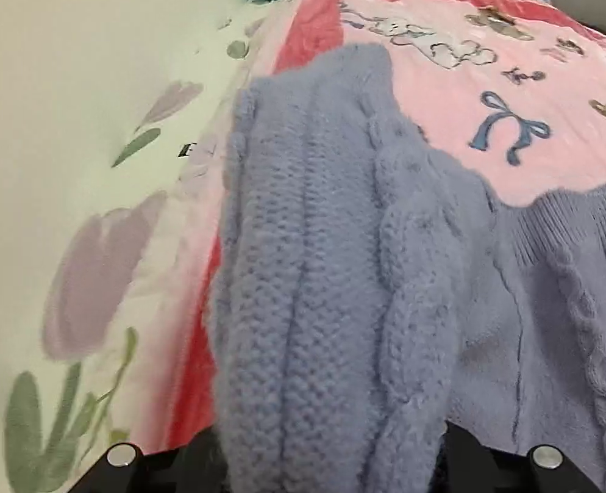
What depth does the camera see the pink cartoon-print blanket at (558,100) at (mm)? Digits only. 556
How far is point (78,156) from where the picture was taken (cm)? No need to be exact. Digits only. 49
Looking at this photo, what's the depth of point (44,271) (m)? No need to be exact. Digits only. 0.43
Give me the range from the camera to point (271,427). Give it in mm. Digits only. 61
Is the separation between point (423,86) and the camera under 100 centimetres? Yes
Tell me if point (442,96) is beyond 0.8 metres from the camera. No
